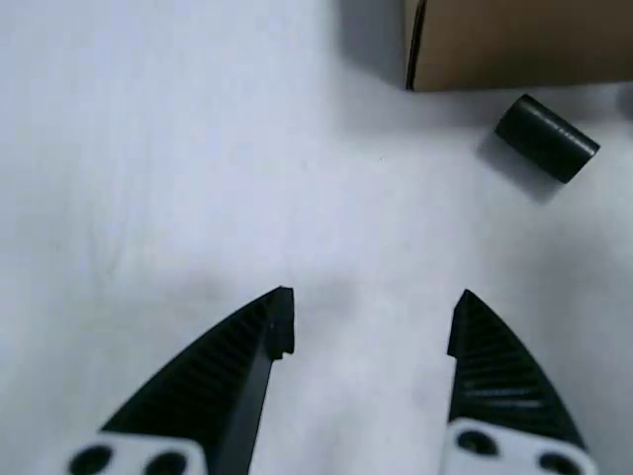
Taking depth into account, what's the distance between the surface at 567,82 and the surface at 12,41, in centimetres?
27.5 centimetres

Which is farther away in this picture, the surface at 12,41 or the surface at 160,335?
The surface at 12,41

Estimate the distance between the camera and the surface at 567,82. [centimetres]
19.3 centimetres

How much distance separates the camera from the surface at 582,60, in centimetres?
17.8 centimetres

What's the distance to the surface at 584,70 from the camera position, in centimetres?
18.4 centimetres

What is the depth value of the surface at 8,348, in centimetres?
18.1 centimetres

